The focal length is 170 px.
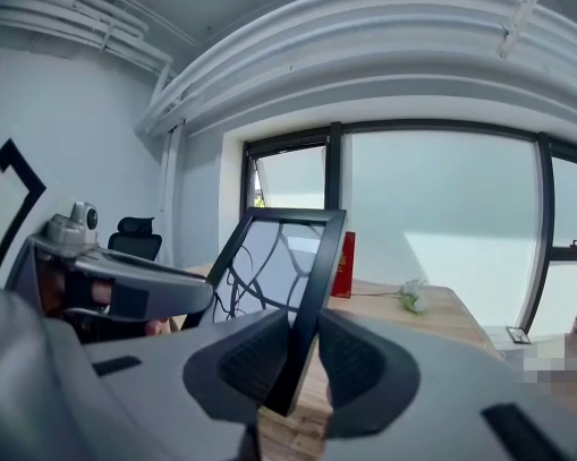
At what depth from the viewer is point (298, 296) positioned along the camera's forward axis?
0.120 metres

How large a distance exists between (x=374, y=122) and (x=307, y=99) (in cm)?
51.4

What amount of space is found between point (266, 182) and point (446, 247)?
64.37 inches

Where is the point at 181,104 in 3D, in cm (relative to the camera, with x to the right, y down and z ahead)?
(-96.5, -110.0, 117.5)

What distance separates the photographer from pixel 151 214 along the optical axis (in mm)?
1689

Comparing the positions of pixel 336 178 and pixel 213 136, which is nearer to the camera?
pixel 336 178

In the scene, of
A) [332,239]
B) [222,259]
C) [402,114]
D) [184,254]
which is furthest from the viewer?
[184,254]

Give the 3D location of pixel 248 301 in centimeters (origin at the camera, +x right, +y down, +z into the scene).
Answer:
(-3.2, 5.8, 13.2)

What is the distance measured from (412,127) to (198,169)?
1902 millimetres

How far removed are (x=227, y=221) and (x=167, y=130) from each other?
126.3 centimetres

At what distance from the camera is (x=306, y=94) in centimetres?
96.8

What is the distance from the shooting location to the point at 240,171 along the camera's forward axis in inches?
62.20

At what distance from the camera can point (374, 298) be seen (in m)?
0.627

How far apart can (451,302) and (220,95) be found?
72.18 inches

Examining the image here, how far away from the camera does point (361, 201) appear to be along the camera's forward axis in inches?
46.81

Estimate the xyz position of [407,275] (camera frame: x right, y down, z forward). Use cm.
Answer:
(85.6, 33.7, 105.4)

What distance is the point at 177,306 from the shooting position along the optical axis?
104 mm

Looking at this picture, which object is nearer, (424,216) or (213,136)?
(424,216)

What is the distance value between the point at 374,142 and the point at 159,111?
6.147ft

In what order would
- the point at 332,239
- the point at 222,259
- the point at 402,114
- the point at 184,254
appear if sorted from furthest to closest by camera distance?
1. the point at 184,254
2. the point at 402,114
3. the point at 222,259
4. the point at 332,239

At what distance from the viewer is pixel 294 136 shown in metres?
1.338

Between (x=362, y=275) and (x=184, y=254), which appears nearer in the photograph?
(x=362, y=275)

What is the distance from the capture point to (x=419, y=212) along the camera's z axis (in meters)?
0.987
